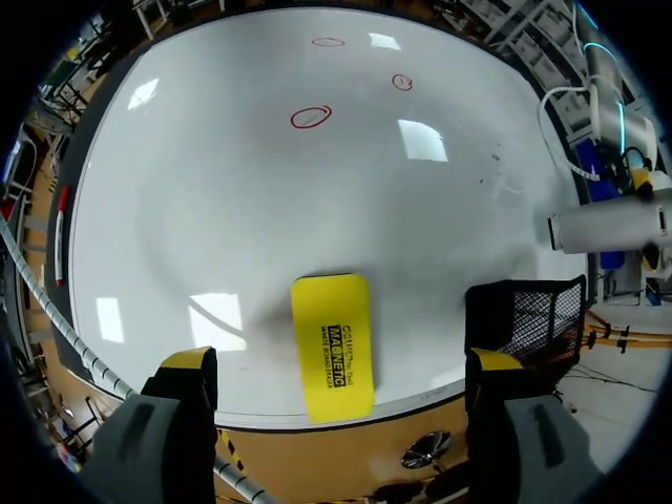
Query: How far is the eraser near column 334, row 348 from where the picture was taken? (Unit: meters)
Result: 0.135 m
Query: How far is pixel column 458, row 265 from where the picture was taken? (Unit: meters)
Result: 0.182 m
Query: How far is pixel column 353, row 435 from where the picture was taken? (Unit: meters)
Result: 0.166 m
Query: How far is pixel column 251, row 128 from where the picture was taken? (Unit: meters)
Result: 0.164 m
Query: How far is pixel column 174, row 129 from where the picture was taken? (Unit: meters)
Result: 0.152 m
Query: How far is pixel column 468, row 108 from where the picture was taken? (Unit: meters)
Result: 0.204 m
